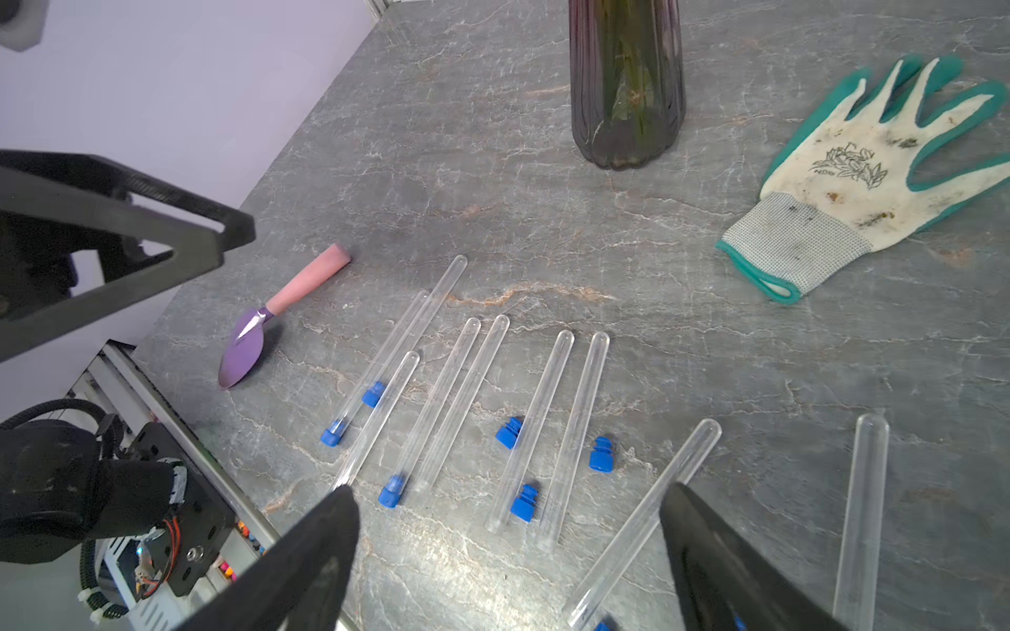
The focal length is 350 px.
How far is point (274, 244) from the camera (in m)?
0.486
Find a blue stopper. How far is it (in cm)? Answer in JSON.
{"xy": [524, 505], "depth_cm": 25.6}
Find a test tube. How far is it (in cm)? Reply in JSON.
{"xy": [521, 454], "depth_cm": 27.4}
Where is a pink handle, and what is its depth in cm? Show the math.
Position in the image: (334, 257)
Edge pixels: (269, 310), (344, 250)
Apparent size = sqrt((344 - 269)^2 + (310 - 250)^2) = 96 px
Actual size ≈ 10.3 cm
Depth = focal length * actual size / apparent size = 350 * 10.3 / 96 = 37.6 cm
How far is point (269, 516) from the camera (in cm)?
32.5
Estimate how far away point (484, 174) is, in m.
0.408
